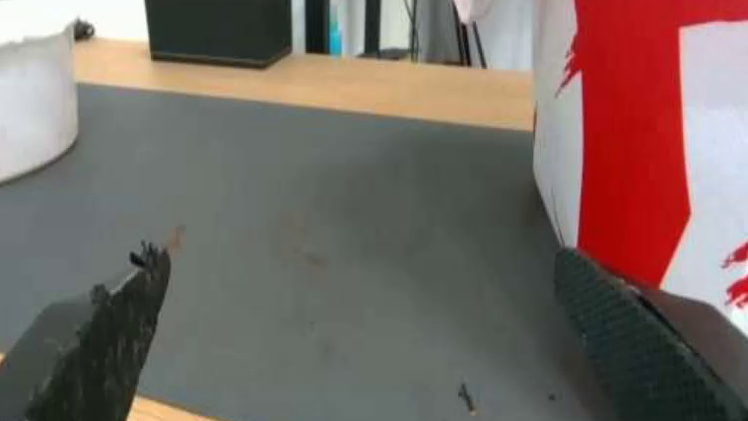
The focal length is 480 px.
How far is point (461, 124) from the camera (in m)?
0.530
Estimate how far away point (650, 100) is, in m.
0.173
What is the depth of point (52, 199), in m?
0.403
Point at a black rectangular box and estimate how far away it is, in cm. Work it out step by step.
Position in the image: (208, 16)
Edge pixels: (147, 17), (291, 20)
Size in pixels = √((291 − 147)² + (20 − 17)²) = 144 px
Actual size ≈ 22.5 cm
Distance from the camera = focal length × actual size / size in pixels = 480 × 22.5 / 144 = 75.0 cm
